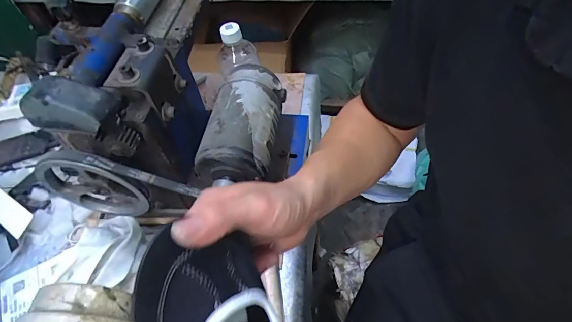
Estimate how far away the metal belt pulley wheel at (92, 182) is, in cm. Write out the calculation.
Edge pixels: (38, 160), (149, 206)
True size ≈ 13.4 cm
Apparent size = √((149 − 38)² + (206 − 160)²) = 120 px
Focal length ≈ 340 px
Distance = focal length × true size / apparent size = 340 × 13.4 / 120 = 38.0 cm
